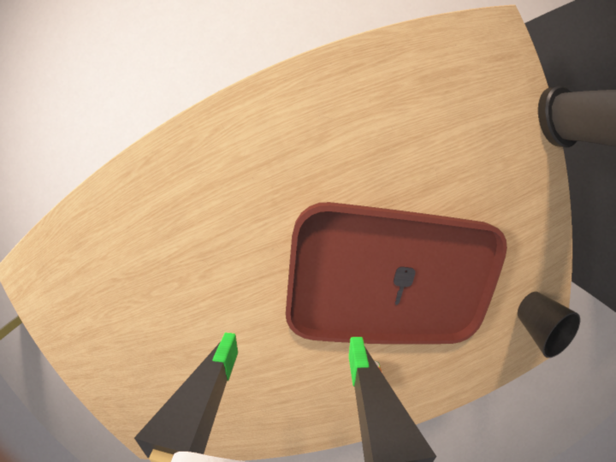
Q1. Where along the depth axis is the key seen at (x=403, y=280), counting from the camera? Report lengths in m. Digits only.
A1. 0.355

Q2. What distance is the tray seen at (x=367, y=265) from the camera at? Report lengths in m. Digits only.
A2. 0.353

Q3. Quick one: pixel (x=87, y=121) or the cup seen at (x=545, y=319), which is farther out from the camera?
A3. pixel (x=87, y=121)

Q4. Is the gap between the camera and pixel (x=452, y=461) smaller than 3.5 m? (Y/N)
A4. Y.

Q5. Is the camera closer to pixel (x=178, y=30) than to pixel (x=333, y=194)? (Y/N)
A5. N.

